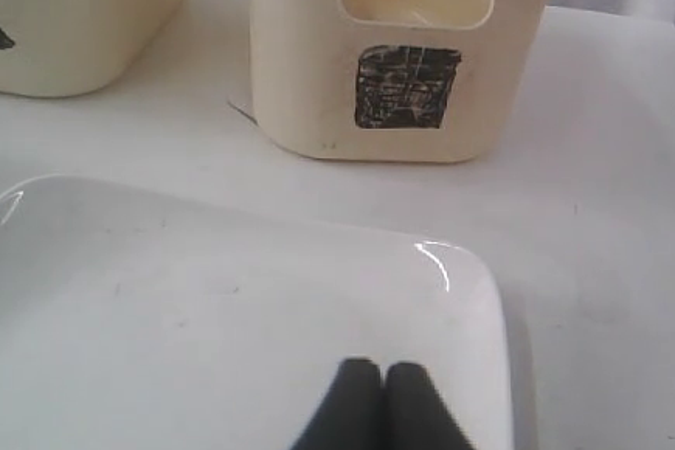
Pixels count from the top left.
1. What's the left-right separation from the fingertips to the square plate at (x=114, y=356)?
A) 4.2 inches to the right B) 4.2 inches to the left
B)
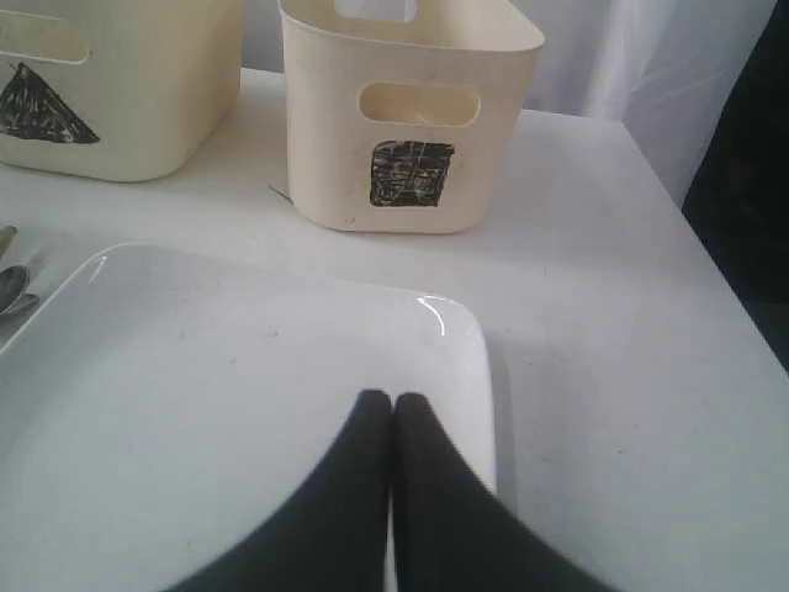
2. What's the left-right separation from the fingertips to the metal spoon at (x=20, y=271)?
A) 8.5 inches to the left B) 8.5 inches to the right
A)
